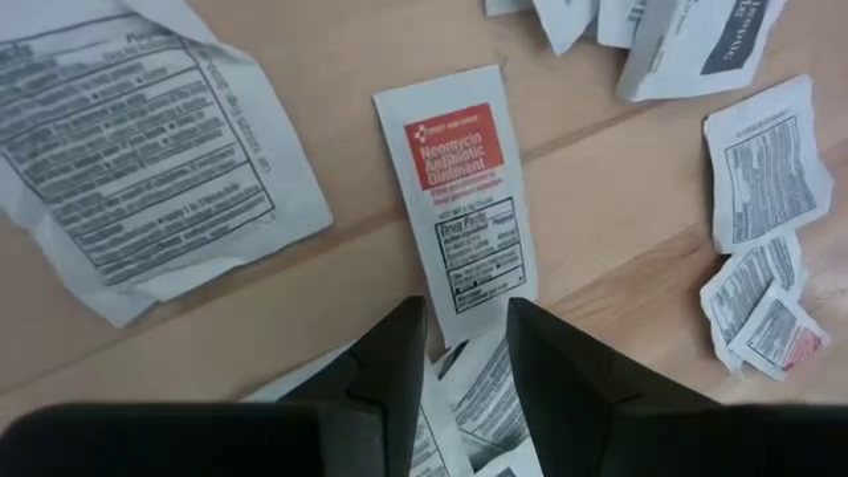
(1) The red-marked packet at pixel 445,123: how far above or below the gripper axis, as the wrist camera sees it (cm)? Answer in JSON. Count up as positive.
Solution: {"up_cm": 5}
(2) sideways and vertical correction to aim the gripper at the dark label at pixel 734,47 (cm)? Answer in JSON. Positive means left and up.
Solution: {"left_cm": -6, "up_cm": 6}
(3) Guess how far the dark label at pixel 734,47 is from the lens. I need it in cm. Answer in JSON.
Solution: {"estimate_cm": 10}
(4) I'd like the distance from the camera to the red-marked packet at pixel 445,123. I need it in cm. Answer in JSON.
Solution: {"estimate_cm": 9}
